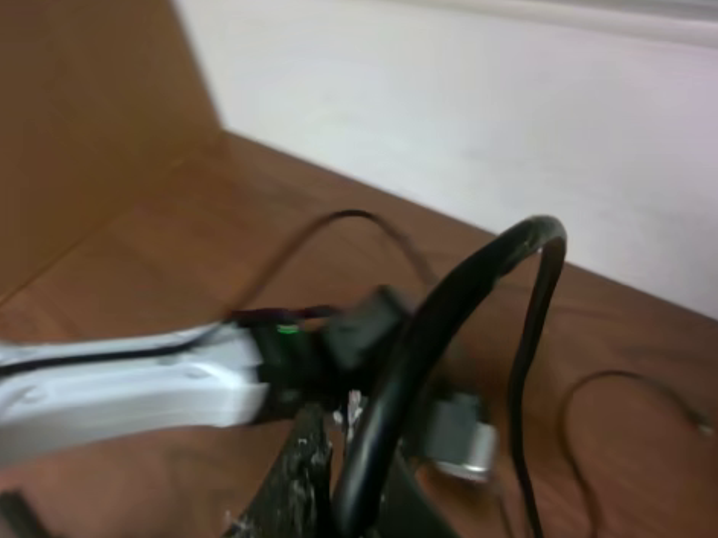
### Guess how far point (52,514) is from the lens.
24.6 in

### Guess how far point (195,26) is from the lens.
37.0 in

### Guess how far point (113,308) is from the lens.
33.0 in

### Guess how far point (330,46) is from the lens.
30.4 in

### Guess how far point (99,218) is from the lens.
38.3 in

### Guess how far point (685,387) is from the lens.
25.3 in

